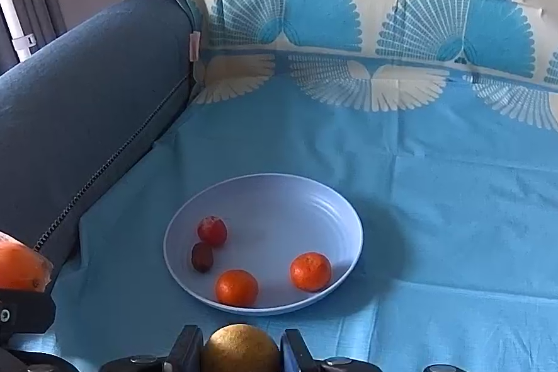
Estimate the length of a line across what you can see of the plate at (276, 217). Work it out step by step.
Physical span: about 19.7 cm
Edges: (163, 244), (362, 244)
Span in the image = 362 - 163 = 199 px
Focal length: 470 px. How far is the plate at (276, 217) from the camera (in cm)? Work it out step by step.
Distance from the camera = focal length * physical span / span in the image = 470 * 19.7 / 199 = 46.5 cm
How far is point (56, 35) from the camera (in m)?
1.098
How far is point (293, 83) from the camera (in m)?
0.761
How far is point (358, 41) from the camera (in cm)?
72.5
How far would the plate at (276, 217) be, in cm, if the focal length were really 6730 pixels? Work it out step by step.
Distance from the camera = focal length * physical span / span in the image = 6730 * 19.7 / 199 = 666.2 cm
